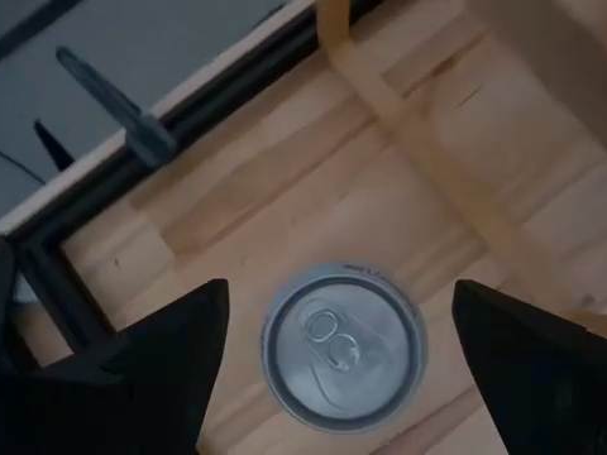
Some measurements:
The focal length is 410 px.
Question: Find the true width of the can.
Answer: 2.1 inches

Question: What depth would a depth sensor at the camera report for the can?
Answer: 5.2 inches

